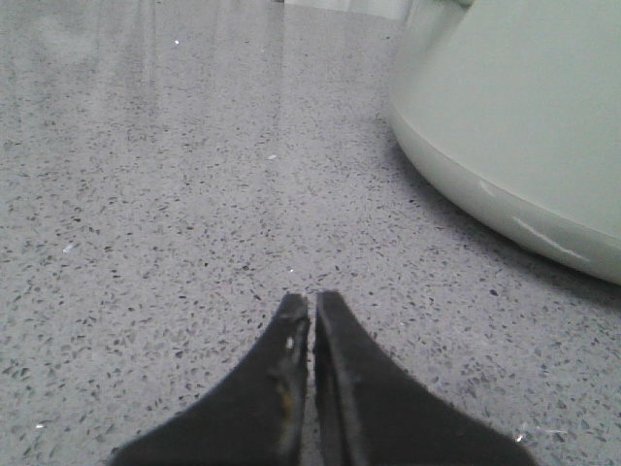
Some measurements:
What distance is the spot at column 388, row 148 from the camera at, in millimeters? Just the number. 304
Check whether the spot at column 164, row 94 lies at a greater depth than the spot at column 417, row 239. yes
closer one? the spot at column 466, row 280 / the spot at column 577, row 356 spot at column 577, row 356
